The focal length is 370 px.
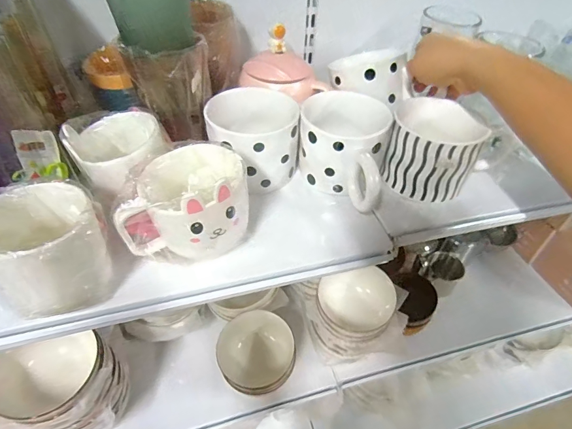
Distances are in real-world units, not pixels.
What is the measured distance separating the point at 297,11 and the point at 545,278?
788 mm

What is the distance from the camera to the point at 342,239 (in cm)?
37.9

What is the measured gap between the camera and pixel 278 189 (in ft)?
1.342

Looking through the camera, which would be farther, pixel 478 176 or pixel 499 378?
pixel 499 378

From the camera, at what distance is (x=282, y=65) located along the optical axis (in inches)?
16.78

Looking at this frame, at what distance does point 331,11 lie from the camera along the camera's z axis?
1.577ft

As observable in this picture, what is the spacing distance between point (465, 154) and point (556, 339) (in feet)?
3.121

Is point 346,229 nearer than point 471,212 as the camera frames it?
Yes

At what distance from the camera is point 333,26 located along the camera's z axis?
493mm

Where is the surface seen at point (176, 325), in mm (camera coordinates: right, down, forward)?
(-188, 190, 632)

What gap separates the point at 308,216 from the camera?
15.49 inches

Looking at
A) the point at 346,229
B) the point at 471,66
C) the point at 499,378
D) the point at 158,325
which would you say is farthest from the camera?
the point at 499,378

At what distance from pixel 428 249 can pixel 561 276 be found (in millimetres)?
307

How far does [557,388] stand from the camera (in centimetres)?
98.9

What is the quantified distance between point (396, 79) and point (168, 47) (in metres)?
0.263

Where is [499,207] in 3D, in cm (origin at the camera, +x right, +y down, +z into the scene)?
(24.3, -0.8, 41.1)

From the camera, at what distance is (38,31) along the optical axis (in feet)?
1.214

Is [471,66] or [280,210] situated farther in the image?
[280,210]

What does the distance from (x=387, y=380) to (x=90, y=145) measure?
2.779ft

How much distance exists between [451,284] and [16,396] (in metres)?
0.746

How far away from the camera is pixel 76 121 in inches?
13.54

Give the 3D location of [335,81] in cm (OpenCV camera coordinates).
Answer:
(6.3, -16.8, 46.0)

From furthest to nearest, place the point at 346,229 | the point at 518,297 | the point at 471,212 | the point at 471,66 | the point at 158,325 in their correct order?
the point at 518,297, the point at 158,325, the point at 471,212, the point at 346,229, the point at 471,66
